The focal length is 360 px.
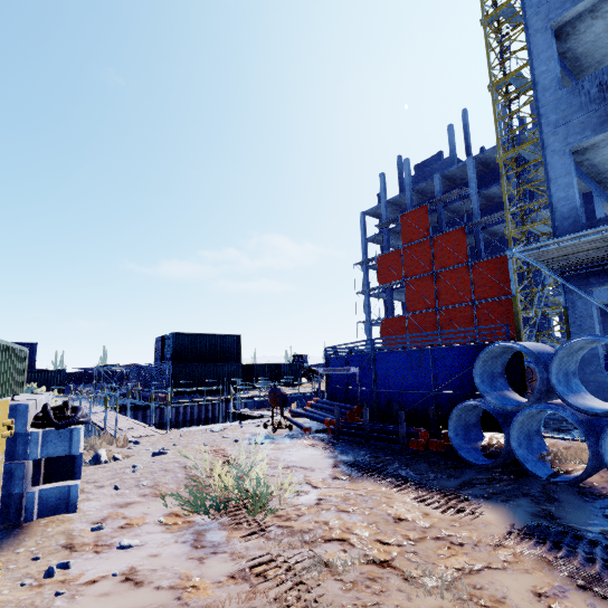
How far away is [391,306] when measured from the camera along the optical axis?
45139mm

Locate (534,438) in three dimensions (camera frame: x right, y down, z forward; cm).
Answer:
(424, 247, 640)

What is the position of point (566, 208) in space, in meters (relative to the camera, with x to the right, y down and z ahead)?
(7.29, -2.64, 9.89)

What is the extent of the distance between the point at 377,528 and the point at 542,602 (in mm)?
1719

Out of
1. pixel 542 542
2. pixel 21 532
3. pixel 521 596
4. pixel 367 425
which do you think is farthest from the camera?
pixel 367 425

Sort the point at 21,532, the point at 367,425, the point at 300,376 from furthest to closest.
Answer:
the point at 300,376 → the point at 367,425 → the point at 21,532

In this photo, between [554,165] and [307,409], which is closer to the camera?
[554,165]

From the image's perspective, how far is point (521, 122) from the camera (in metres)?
38.3

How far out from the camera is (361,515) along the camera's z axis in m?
4.53

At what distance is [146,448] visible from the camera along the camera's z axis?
900 cm

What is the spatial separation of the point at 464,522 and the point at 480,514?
1.26ft

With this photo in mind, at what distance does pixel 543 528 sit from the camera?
404 centimetres

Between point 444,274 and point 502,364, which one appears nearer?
point 502,364

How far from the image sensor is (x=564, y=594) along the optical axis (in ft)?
9.93

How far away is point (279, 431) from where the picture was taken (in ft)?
35.5

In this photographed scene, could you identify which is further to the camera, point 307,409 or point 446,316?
point 446,316

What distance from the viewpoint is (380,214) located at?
5136 centimetres

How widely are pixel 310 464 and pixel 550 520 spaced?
4.24 meters

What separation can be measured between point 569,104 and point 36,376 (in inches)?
1656

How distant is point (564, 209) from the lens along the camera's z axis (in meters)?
9.91

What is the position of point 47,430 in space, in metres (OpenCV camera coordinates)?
(-3.57, 1.78, 4.99)

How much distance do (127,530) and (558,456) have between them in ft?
22.8

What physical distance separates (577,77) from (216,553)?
60.0 ft
